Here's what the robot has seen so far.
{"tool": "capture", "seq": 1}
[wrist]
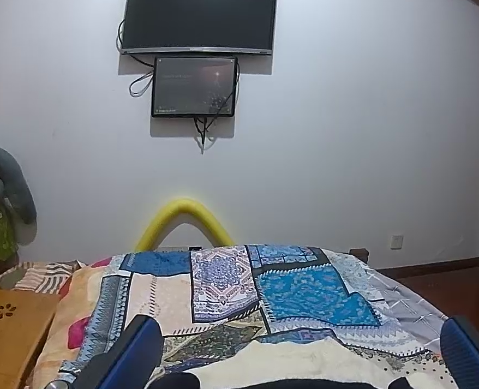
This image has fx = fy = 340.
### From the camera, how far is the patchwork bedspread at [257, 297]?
The patchwork bedspread at [257, 297] sits about 0.76 m away.

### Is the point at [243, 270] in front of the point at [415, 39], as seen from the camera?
yes

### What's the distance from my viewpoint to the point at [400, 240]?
About 1.92 m.

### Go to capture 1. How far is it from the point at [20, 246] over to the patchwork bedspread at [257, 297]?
I get 1.58 m.

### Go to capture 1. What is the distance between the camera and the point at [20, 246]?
Roughly 1.63 m from the viewpoint.

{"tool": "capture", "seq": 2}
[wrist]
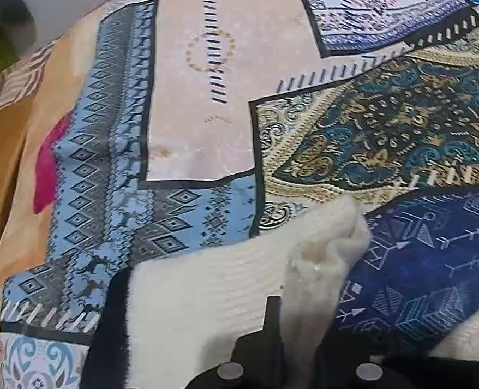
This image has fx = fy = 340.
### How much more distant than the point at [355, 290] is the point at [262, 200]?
The point at [262, 200] is farther by 0.11 m.

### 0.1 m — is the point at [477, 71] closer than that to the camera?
no

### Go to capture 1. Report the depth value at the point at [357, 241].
It's roughly 1.88 m from the lens.

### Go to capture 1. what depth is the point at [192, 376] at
That's 0.44 m.

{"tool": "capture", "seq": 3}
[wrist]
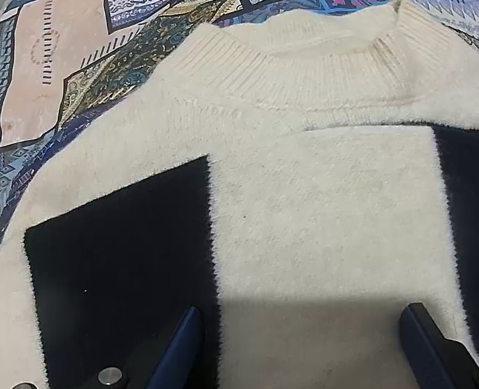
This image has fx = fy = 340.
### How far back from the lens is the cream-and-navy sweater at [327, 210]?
Roughly 0.12 m from the viewpoint.

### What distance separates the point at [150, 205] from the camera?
The point at [150, 205] sits about 0.14 m away.

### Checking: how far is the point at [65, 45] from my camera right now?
Around 0.38 m.

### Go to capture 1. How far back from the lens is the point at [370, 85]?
Depth: 1.69 m.

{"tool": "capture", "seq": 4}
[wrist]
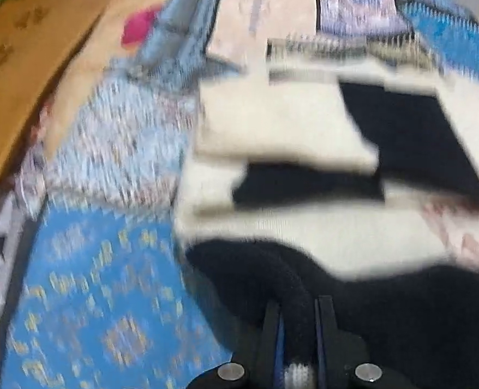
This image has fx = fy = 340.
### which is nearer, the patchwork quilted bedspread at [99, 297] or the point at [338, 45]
Closer: the patchwork quilted bedspread at [99, 297]

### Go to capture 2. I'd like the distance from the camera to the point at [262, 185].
The camera is 0.24 m from the point at [262, 185].

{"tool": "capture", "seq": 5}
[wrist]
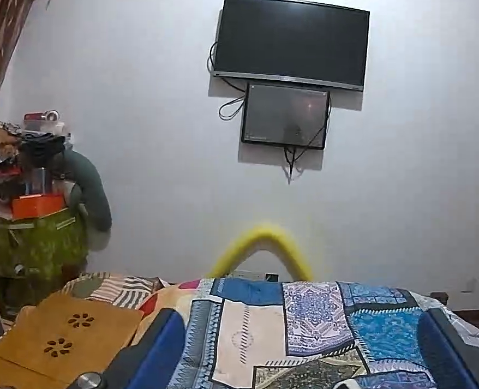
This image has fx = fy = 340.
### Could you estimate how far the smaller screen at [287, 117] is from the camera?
1.54 m or so.

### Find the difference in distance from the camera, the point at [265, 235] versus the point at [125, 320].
Roughly 0.83 m farther from the camera.

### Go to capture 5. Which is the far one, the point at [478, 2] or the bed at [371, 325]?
The point at [478, 2] lies farther out.

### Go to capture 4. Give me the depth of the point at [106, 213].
Its depth is about 0.25 m.

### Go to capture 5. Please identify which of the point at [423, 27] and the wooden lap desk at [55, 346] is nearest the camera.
Pretty sure it's the wooden lap desk at [55, 346].

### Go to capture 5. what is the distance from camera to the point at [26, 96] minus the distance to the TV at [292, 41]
About 0.23 m further away.

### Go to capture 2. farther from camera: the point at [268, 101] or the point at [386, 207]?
The point at [268, 101] is farther.

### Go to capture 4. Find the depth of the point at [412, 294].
The point at [412, 294] sits about 0.14 m away.

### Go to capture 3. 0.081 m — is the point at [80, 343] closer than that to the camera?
no

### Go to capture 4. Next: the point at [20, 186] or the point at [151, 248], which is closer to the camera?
That would be the point at [151, 248].

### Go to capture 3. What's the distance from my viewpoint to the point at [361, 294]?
0.10 m or so.

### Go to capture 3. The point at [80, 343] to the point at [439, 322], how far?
My estimate is 0.14 m.

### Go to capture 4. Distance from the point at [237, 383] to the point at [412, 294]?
Estimated: 0.11 m.

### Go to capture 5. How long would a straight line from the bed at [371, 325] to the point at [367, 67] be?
I get 1.30 m.

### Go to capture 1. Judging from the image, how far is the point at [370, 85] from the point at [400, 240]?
Approximately 0.98 m.

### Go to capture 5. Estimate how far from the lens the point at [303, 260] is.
That's 1.71 m.

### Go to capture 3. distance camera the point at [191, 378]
Its depth is about 0.10 m.

